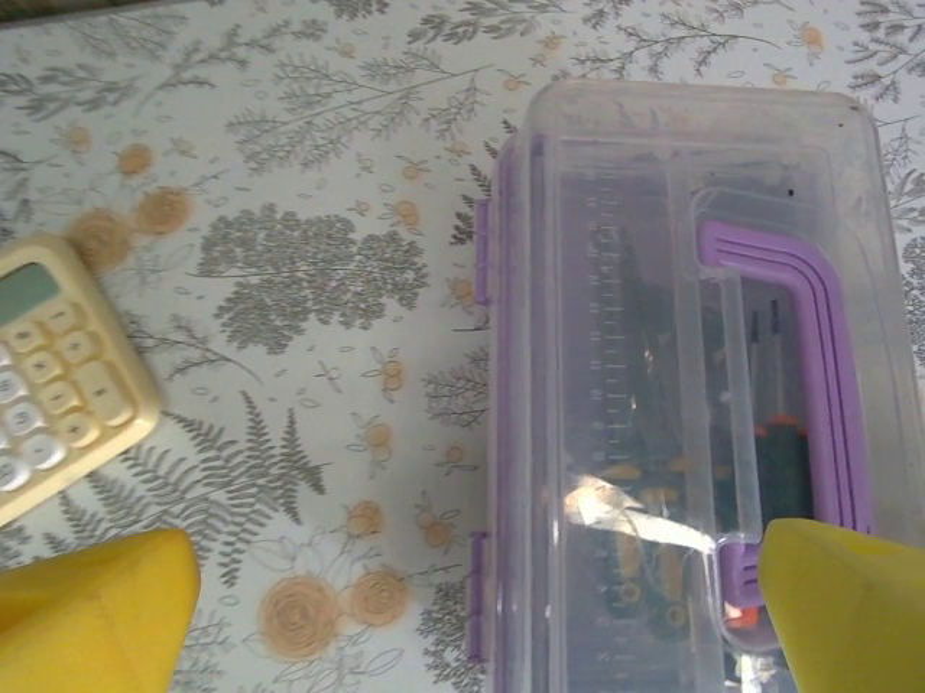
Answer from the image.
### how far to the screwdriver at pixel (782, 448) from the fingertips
roughly 14.6cm

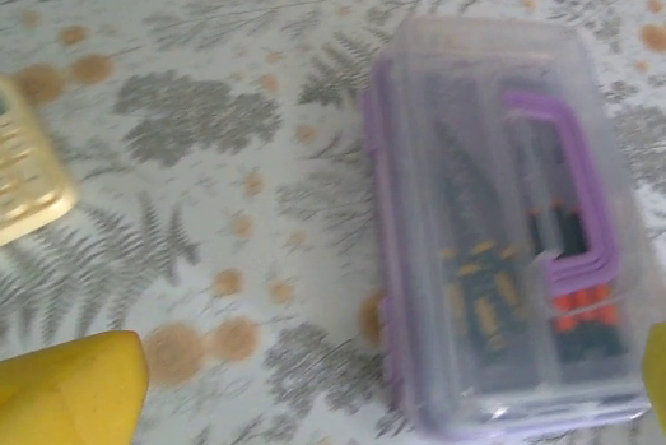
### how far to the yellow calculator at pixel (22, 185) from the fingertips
roughly 33.9cm

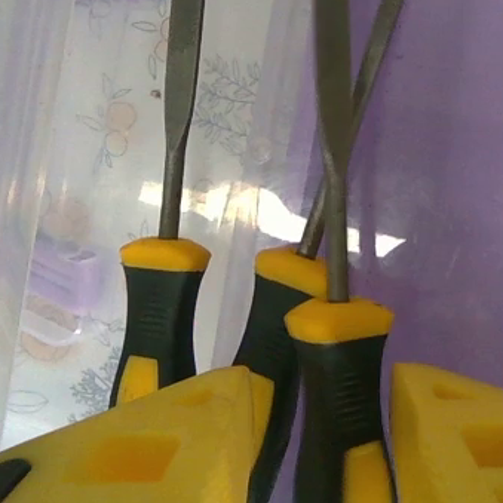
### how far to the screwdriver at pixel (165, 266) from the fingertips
roughly 3.9cm

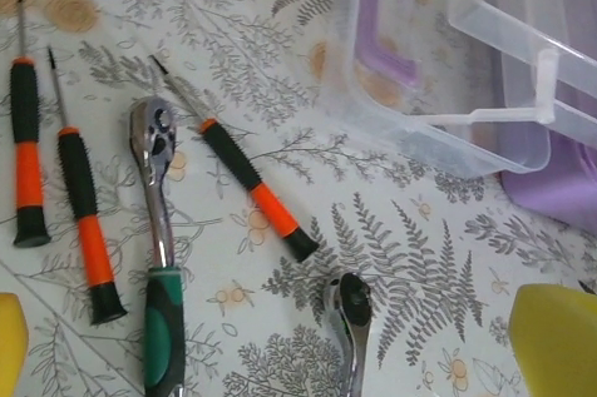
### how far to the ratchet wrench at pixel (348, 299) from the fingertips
roughly 18.2cm

